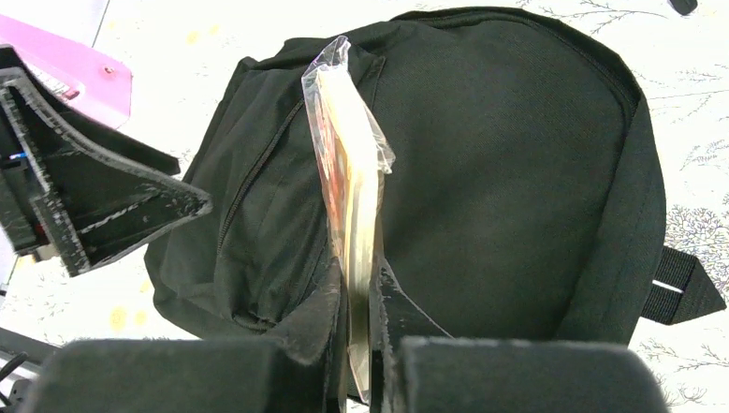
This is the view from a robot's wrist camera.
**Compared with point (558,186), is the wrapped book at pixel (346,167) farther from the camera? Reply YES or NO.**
NO

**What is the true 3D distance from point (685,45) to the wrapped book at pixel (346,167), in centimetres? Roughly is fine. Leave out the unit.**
37

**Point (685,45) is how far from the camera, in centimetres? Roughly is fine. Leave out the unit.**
33

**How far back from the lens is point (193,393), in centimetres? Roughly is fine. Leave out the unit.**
3

